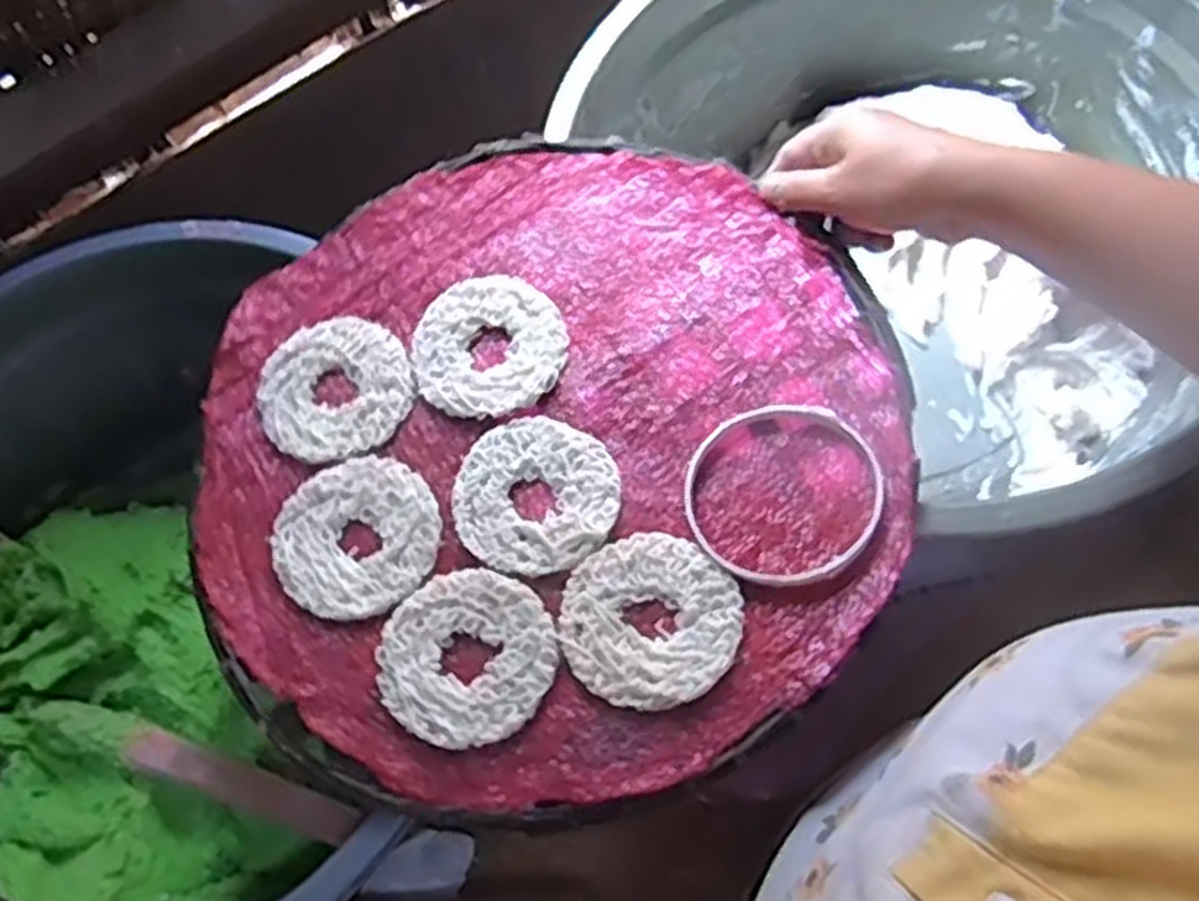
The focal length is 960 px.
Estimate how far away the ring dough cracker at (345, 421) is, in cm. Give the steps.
Edge pixels: (255, 395), (416, 395)
True span: about 8.4 cm
Apparent span = 416 - 255 = 161 px
Depth = focal length * true span / apparent span = 960 * 8.4 / 161 = 50.1 cm
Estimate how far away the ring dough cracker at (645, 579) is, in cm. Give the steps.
Edge pixels: (557, 620), (744, 620)
True span: about 8.5 cm
Apparent span = 744 - 557 = 187 px
Depth = focal length * true span / apparent span = 960 * 8.5 / 187 = 43.6 cm
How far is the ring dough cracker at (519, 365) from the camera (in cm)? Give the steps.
Edge pixels: (410, 346), (569, 346)
True span: about 8.3 cm
Apparent span = 569 - 410 = 159 px
Depth = focal length * true span / apparent span = 960 * 8.3 / 159 = 50.1 cm
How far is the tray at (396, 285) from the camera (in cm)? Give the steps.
Edge pixels: (199, 481), (917, 481)
True span: about 35.6 cm
Apparent span = 917 - 199 = 718 px
Depth = focal length * true span / apparent span = 960 * 35.6 / 718 = 47.6 cm
